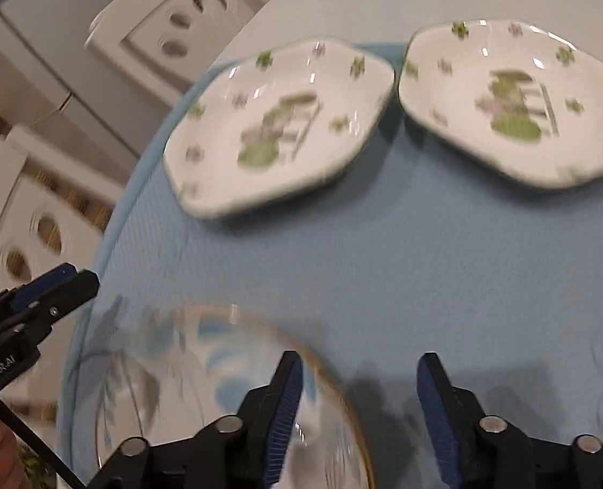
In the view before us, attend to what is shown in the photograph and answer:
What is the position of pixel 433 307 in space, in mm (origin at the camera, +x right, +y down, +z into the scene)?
(64, 30, 151)

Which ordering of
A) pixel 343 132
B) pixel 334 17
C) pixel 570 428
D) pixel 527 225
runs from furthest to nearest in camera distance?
pixel 334 17 → pixel 343 132 → pixel 527 225 → pixel 570 428

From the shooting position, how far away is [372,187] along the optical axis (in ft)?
0.634

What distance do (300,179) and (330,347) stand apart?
0.290ft

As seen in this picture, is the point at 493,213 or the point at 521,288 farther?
the point at 493,213

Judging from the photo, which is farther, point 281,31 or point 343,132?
point 281,31

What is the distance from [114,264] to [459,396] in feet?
0.884

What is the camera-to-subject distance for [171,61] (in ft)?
1.355

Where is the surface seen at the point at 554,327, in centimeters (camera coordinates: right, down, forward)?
(12.2, 3.8, 12.3)

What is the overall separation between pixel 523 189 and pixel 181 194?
0.212 metres

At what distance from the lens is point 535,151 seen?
0.161 m

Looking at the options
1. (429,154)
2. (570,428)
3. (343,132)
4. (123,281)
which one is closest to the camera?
(570,428)

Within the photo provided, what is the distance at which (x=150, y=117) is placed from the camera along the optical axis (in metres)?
0.714

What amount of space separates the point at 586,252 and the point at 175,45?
1.795ft

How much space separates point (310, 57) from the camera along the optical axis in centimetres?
25.2

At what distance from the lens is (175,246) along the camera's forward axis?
9.08 inches

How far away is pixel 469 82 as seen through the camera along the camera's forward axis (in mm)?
202

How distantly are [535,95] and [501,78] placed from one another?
3.0 cm

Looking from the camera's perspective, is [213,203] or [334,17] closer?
[213,203]

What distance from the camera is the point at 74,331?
238 mm

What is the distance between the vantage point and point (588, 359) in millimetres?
109

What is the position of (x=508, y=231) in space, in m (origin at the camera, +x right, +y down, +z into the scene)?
(0.109, -0.009, 0.152)

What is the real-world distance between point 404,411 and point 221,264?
0.455 ft
